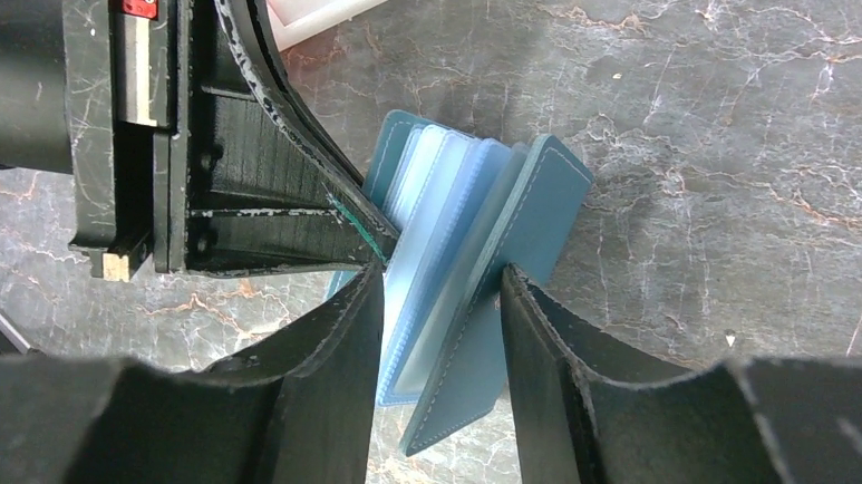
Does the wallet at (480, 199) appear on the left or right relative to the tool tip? Right.
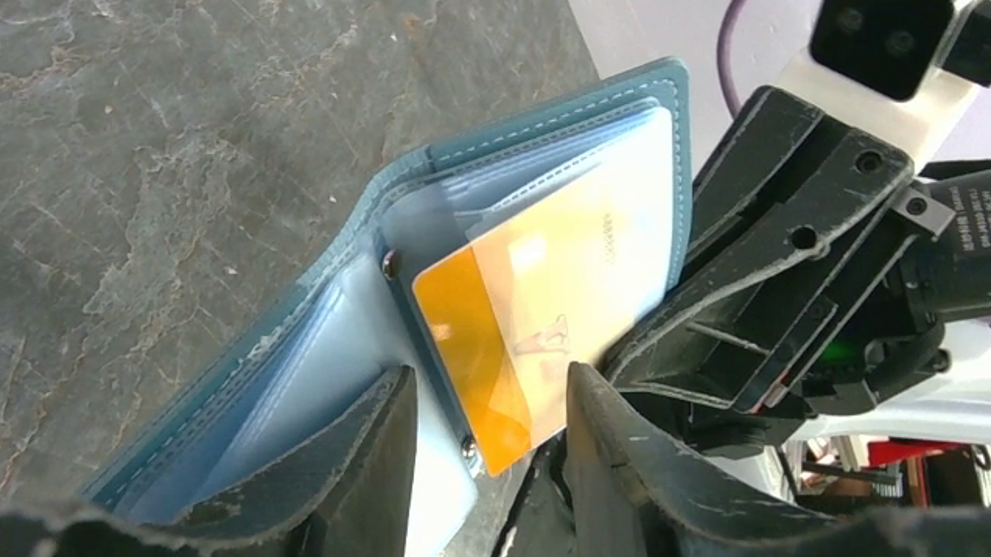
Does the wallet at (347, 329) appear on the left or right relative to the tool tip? Left.
